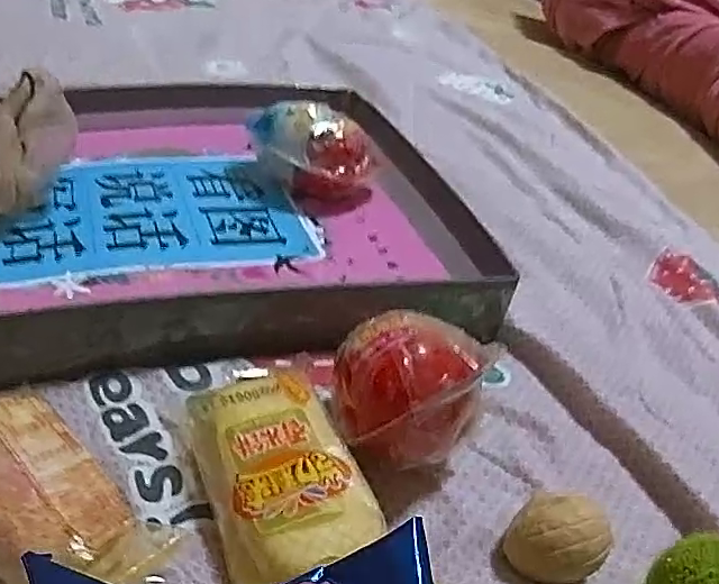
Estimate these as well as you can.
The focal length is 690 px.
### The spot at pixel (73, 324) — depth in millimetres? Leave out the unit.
240

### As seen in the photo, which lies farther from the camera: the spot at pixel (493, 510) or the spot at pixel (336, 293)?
spot at pixel (336, 293)

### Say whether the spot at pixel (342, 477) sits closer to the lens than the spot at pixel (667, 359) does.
Yes.

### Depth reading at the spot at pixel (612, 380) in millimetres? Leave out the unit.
306

